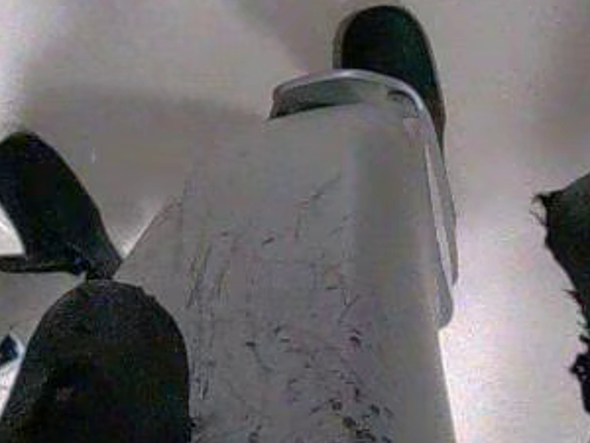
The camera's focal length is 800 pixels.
Question: Depth estimate for the spot at x=83, y=219, please.
A) 23.6 in
B) 11.1 in
Answer: A) 23.6 in

Question: Depth estimate for the spot at x=465, y=160, please.
A) 5.5 in
B) 22.1 in
C) 11.0 in
Answer: B) 22.1 in

Question: Depth estimate for the spot at x=254, y=424, please.
A) 2.6 in
B) 4.1 in
C) 1.0 in
D) 1.6 in
Answer: B) 4.1 in

Question: Depth estimate for the spot at x=573, y=83, please.
A) 39.1 in
B) 21.0 in
Answer: B) 21.0 in

Question: Depth estimate for the spot at x=339, y=26, please.
A) 14.5 in
B) 21.5 in
Answer: B) 21.5 in

